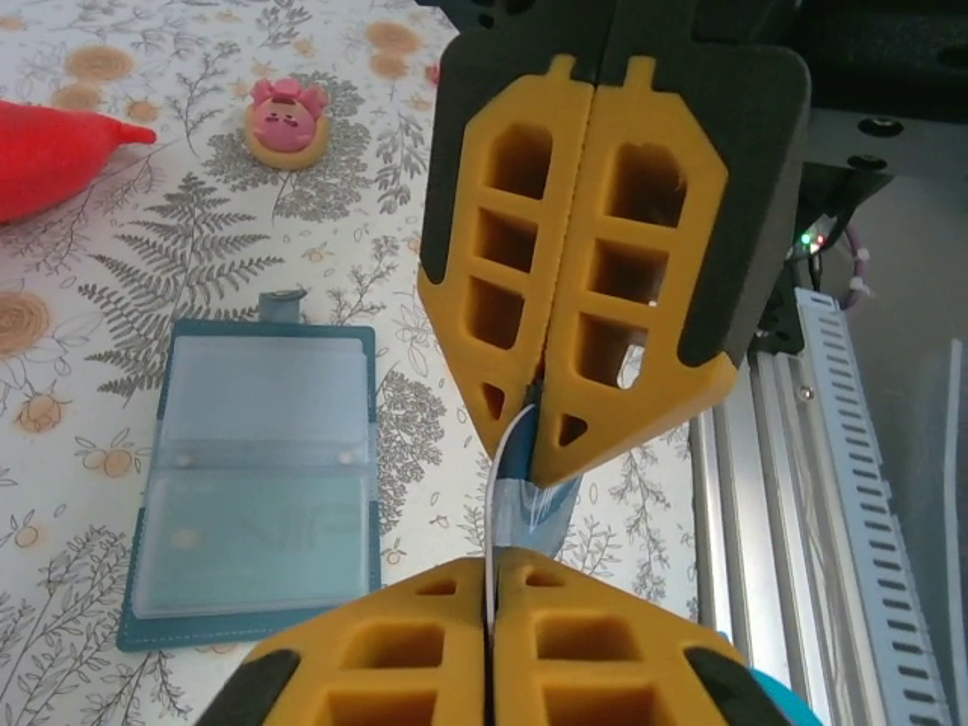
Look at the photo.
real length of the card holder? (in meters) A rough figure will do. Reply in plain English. I'd guess 0.16 meters.
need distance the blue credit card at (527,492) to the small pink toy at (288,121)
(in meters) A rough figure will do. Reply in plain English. roughly 0.34 meters
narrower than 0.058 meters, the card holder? No
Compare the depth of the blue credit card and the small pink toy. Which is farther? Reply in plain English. It would be the small pink toy.
